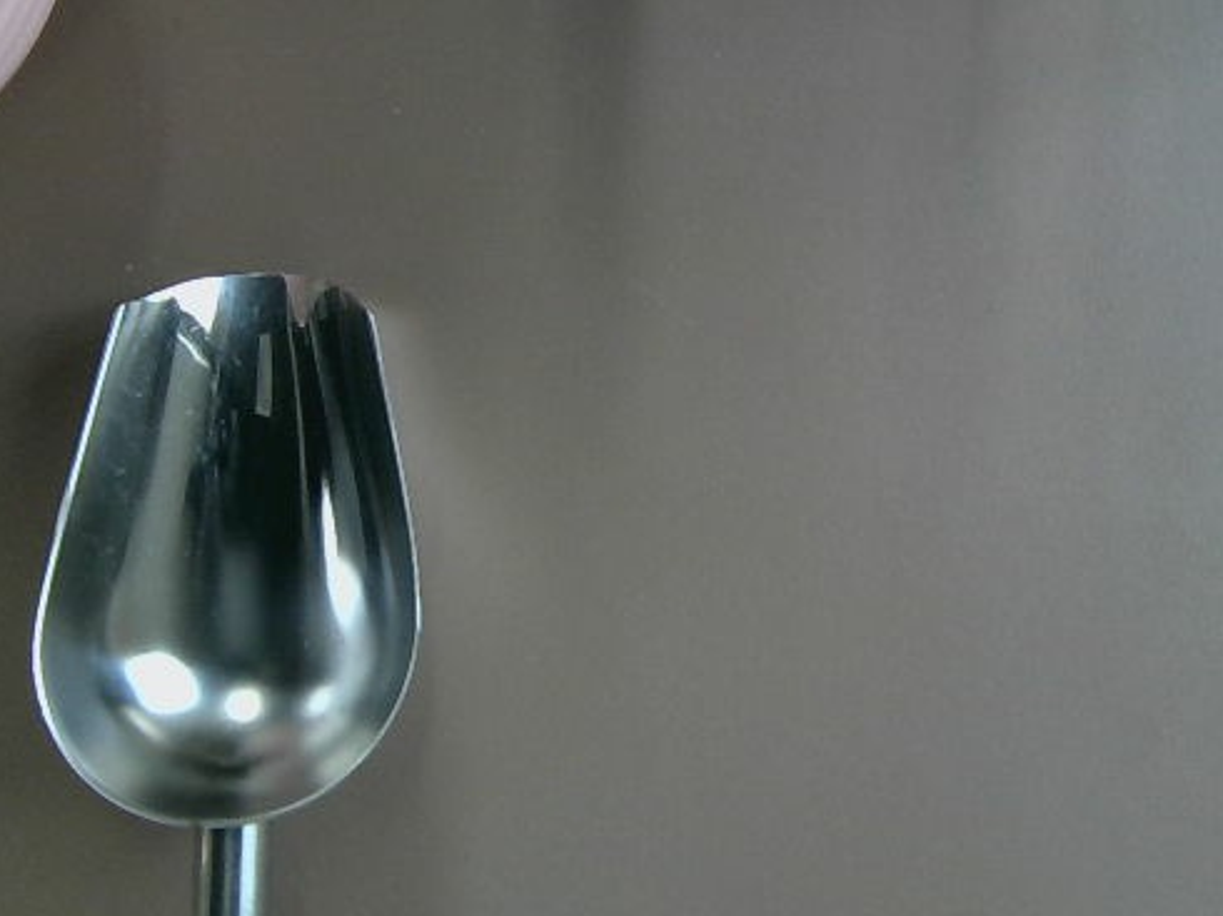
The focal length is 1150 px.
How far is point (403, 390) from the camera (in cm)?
34.9
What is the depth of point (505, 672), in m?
0.35
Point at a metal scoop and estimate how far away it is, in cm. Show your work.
Position in the image: (230, 615)
Endpoints: (42, 590), (411, 671)
Size in pixels = sqrt((411 - 42)**2 + (671 - 590)**2) = 378 px
Real size ~ 9.9 cm
Depth = focal length * real size / size in pixels = 1150 * 9.9 / 378 = 30.1 cm
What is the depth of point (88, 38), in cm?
33.8
